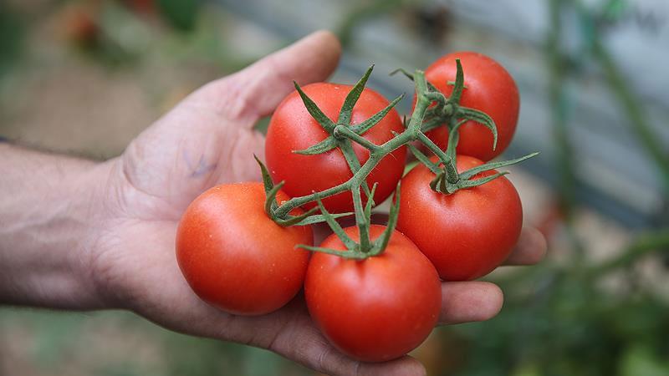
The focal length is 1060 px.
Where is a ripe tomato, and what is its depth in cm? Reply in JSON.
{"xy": [332, 161], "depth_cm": 48.5}
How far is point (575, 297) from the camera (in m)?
0.709
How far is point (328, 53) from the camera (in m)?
0.612
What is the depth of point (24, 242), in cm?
58.9
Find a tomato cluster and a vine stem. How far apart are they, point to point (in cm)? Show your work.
Tomato cluster: pixel (342, 266), depth: about 45.8 cm
Vine stem: pixel (374, 150), depth: about 47.2 cm
Difference across the image: about 5.3 cm
Depth difference = 47.2 - 45.8 = 1.4 cm
Straight-line distance = sqrt(difference across the image^2 + depth difference^2) = sqrt(5.3^2 + 1.4^2) = 5.5 cm
